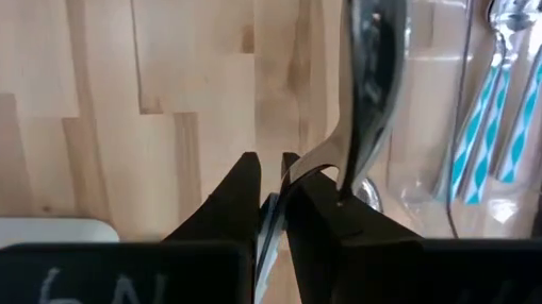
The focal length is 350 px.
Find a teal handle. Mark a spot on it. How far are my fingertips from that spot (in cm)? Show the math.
Where the fingertips would meet: pixel (277, 170), depth ≈ 10.9 cm
Teal handle: pixel (474, 192), depth ≈ 29.6 cm
Ahead = object depth − fingertip depth = 29.6 − 10.9 = 18.7 cm
Right of the fingertips ≈ 18.9 cm
Down from the fingertips ≈ 5.2 cm
Straight-line distance = √(ahead² + right² + down²) = √(18.7² + 18.9² + 5.2²) = 27.1 cm
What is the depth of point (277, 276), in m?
0.307
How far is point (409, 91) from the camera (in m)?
0.283
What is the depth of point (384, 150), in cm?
29.2
